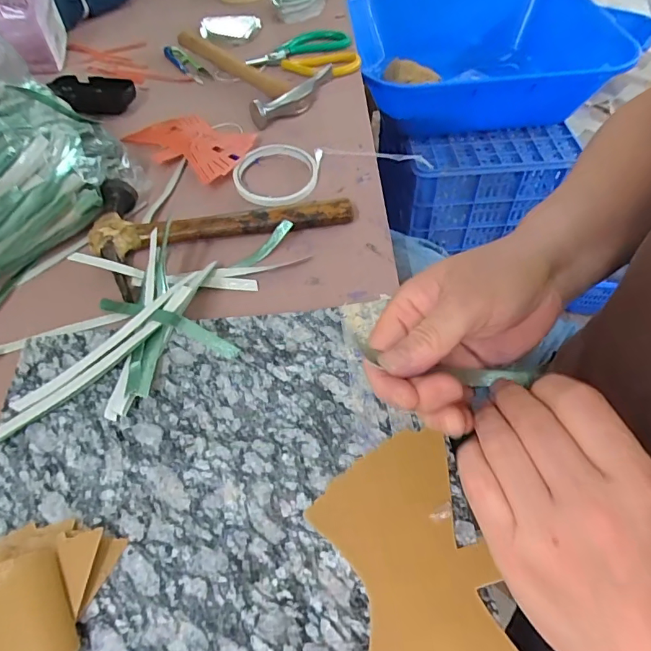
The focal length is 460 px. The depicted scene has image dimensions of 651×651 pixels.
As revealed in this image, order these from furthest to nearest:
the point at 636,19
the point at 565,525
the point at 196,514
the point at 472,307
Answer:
the point at 636,19, the point at 196,514, the point at 472,307, the point at 565,525

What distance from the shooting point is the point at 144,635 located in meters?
0.238

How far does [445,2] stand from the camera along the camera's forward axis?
1.232 m

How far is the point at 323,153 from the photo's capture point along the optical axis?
1.643ft

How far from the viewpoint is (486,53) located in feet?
4.079

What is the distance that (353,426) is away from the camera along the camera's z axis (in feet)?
0.999

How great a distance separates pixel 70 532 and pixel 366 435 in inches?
7.20

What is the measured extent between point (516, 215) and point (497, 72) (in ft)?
1.432

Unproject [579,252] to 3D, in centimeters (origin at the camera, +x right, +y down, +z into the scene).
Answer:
(14.4, -4.2, 25.9)

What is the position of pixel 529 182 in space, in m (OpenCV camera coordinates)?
(0.477, -0.335, 1.071)

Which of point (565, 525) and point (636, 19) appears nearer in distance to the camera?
point (565, 525)

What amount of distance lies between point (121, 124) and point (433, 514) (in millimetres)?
581

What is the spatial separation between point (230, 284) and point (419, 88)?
74.1 cm

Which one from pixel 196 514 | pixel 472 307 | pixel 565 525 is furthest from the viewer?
pixel 196 514

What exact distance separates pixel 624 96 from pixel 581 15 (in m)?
0.914

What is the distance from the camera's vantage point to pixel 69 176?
400 mm

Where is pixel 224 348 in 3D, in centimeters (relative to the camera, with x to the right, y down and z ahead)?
(-7.1, 1.6, 32.4)

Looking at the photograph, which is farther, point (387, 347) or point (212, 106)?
point (212, 106)

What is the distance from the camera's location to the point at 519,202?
1.114 metres

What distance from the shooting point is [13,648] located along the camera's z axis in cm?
22.4

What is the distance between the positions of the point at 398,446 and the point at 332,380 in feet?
0.212

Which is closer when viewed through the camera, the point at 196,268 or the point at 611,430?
the point at 611,430

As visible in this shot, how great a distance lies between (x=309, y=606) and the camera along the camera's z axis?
24.4 cm
